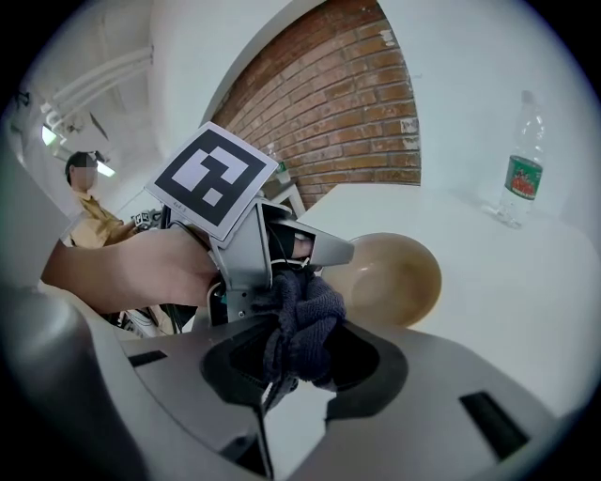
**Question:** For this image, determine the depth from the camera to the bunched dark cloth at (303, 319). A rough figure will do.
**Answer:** Its depth is about 3 in.

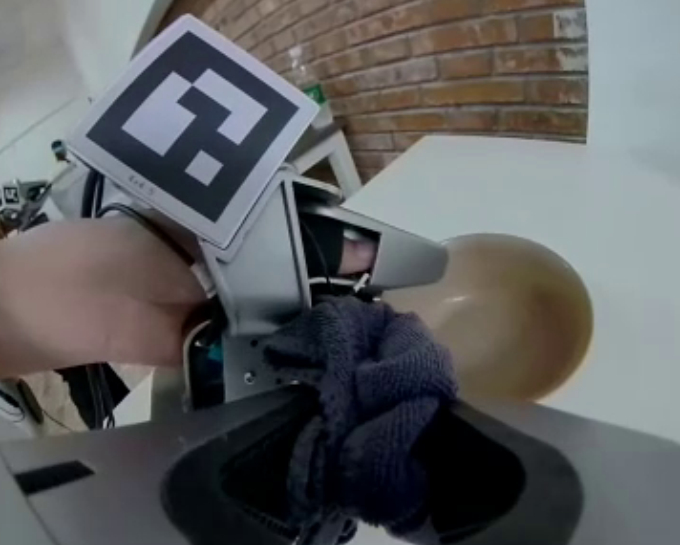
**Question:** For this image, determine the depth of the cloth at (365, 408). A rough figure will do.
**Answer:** Its depth is about 4 in.

